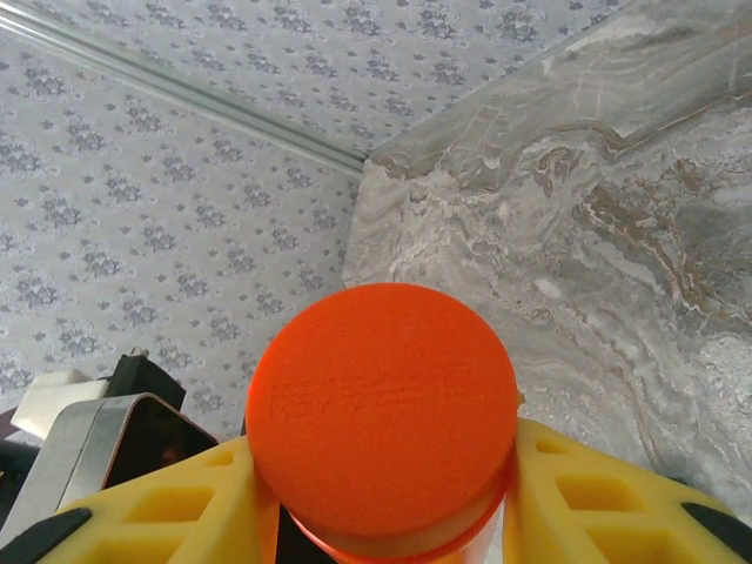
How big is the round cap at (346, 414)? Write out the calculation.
Actual span ≈ 4.8 cm
Edge pixels: (248, 427), (516, 393)
Span in the image = sqrt((516 - 248)^2 + (427 - 393)^2) = 270 px
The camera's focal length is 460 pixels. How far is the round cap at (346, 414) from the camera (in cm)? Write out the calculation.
Depth = focal length * actual span / span in the image = 460 * 4.8 / 270 = 8.2 cm
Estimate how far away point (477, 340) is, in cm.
8.7
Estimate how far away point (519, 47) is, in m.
0.51
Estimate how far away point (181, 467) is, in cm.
7.7
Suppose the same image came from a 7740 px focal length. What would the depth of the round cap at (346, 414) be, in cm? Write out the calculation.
Depth = focal length * actual span / span in the image = 7740 * 4.8 / 270 = 137.6 cm
